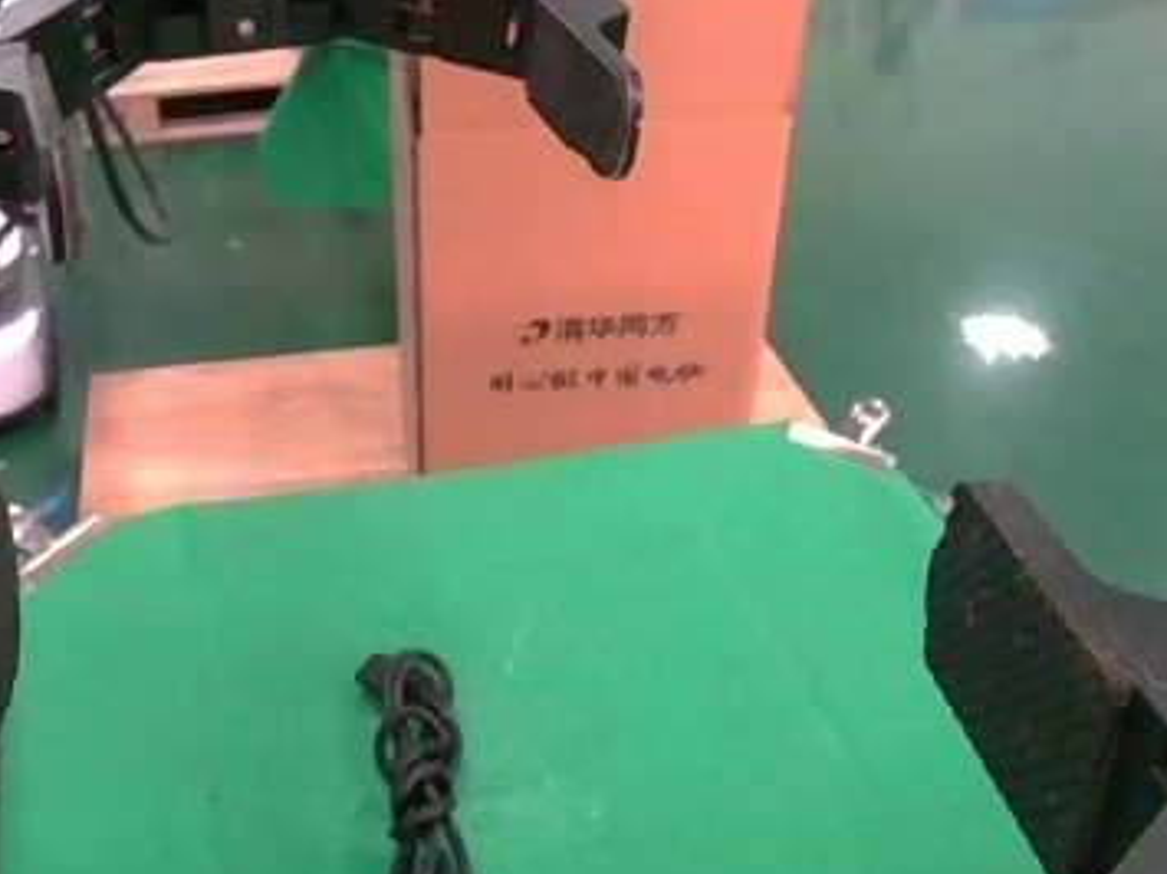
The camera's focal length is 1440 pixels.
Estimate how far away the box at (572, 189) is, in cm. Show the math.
True size ~ 44.4 cm
Edges: (395, 195), (783, 182)
Size in the image = sqrt((783 - 395)**2 + (195 - 182)**2) = 388 px
Distance = focal length * true size / size in the image = 1440 * 44.4 / 388 = 164.8 cm
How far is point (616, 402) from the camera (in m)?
1.814
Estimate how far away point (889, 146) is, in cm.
278.6
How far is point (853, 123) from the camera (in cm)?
287.2
